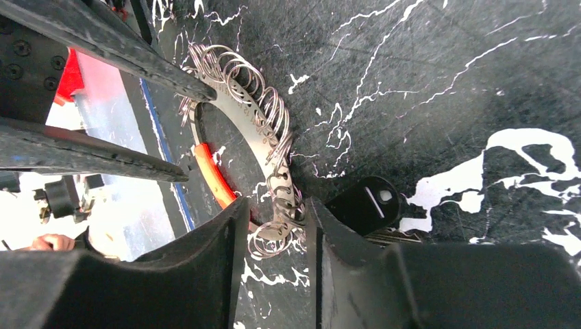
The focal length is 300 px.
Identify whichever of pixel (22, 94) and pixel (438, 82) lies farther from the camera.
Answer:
Pixel (22, 94)
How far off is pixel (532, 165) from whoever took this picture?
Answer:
~8.5 cm
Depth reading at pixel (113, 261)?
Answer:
~4.1 cm
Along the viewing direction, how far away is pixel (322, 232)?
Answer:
~9.4 cm
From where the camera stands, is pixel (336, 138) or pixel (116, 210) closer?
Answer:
Pixel (336, 138)
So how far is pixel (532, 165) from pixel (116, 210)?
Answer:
~67.0 cm
